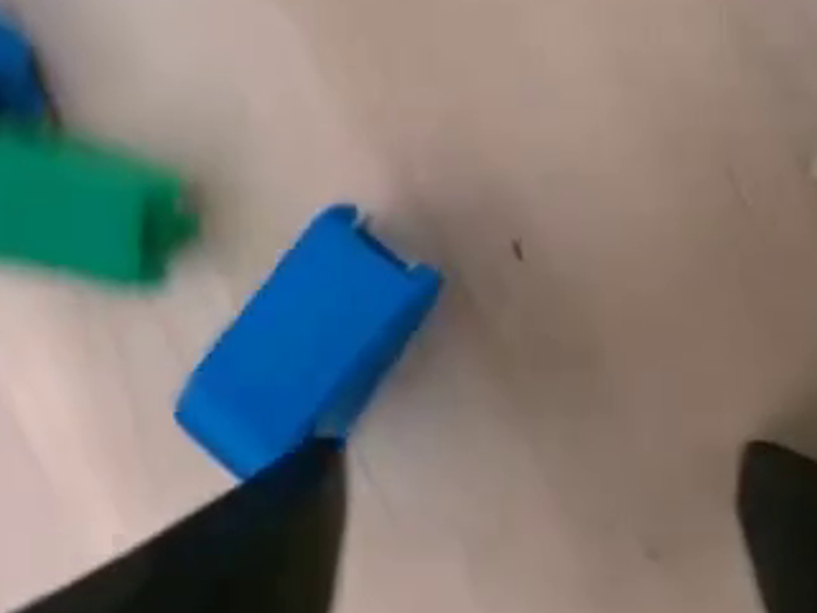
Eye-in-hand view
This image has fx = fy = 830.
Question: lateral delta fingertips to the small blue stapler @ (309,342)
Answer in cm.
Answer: 3.2 cm to the left

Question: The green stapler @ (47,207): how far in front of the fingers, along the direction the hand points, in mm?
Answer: 18 mm

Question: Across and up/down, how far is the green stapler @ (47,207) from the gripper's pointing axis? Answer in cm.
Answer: 7.1 cm to the left and 3.3 cm up

